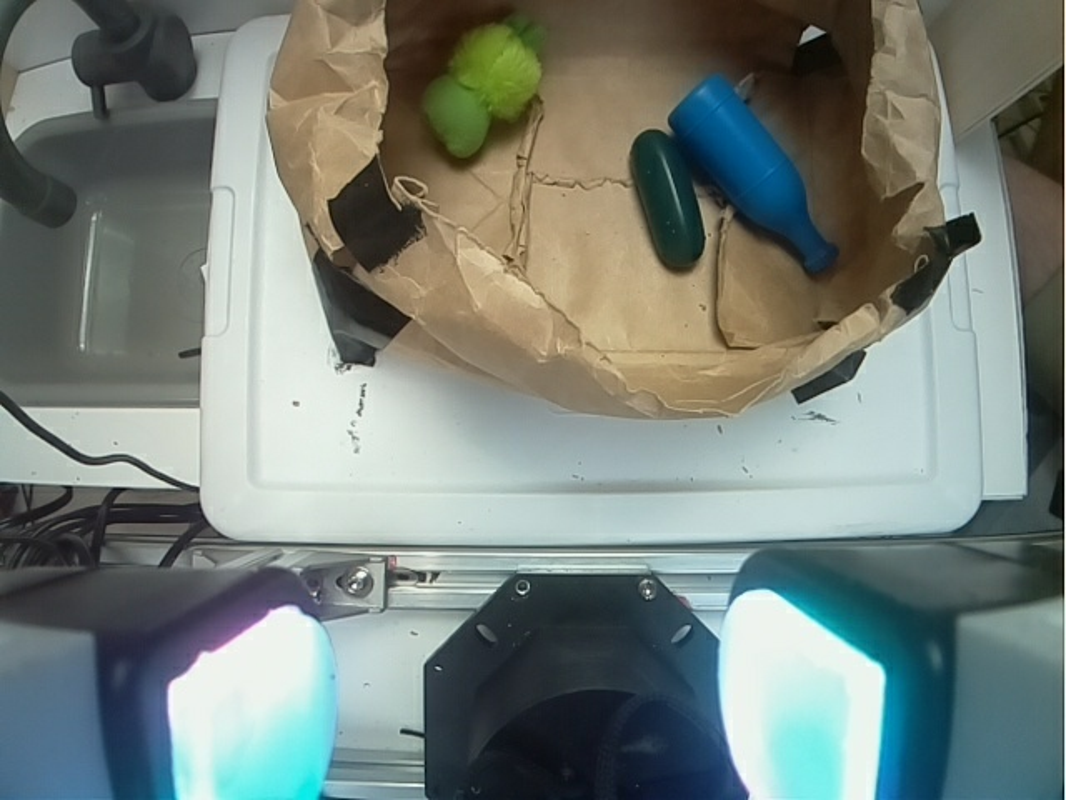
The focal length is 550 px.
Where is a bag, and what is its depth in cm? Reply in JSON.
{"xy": [552, 352], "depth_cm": 16.4}
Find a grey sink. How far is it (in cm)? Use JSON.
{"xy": [102, 267], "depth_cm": 37.8}
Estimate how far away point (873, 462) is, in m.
0.28
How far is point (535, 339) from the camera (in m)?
0.17
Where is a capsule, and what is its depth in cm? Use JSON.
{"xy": [668, 200], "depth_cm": 27.3}
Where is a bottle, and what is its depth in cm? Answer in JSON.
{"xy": [752, 167], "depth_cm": 25.9}
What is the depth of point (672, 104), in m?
0.29
